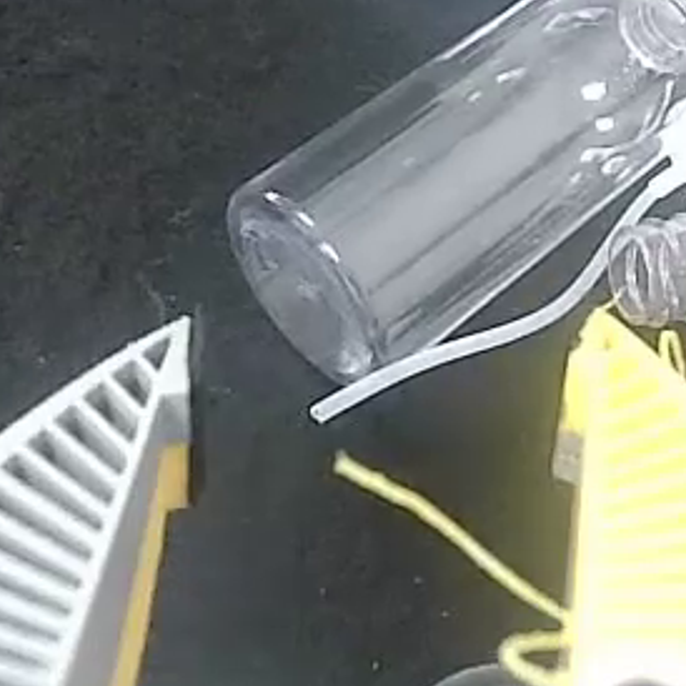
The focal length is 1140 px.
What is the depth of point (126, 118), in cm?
23.4
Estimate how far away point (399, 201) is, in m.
0.187
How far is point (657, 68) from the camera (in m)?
0.216
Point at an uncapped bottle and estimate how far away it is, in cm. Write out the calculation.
Location: (471, 171)
Opposite edges: (434, 59), (557, 245)
Size in the image = √((557 − 434)² + (245 − 59)²) = 223 px
Real size ≈ 4.1 cm
Distance = focal length × real size / size in the image = 1140 × 4.1 / 223 = 21.0 cm
